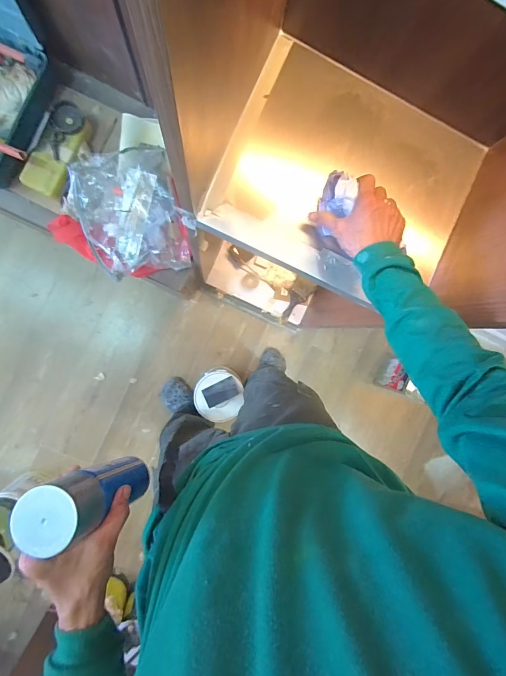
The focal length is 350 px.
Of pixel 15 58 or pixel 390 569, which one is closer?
pixel 390 569

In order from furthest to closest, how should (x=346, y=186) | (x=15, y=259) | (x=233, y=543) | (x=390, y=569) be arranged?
(x=15, y=259) → (x=346, y=186) → (x=233, y=543) → (x=390, y=569)

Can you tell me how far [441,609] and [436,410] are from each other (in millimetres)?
239

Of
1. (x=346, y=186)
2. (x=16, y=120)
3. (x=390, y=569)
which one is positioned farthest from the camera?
(x=16, y=120)

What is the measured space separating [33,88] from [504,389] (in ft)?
3.803

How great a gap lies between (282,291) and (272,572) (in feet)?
3.855

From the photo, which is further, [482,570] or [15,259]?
[15,259]

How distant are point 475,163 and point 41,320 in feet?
4.906

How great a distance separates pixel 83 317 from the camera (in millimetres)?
1384

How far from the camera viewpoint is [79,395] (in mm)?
1401

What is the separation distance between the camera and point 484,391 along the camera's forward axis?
342mm

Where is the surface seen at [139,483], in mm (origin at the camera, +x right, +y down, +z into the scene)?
(-163, 209, 498)

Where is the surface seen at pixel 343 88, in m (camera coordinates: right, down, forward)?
(0.148, -0.407, 0.567)

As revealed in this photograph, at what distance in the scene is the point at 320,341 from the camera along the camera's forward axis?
1527mm

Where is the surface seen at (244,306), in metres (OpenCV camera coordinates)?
(-0.035, -0.127, 1.393)

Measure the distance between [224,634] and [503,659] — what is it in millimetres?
160

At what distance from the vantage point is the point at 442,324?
398 mm

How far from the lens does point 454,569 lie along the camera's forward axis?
21.2cm

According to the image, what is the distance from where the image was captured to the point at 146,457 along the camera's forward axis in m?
1.418

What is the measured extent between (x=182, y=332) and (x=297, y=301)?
0.481 m

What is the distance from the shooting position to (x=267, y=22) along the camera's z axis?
546 millimetres

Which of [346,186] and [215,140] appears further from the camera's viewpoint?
[215,140]

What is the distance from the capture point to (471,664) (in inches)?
6.42
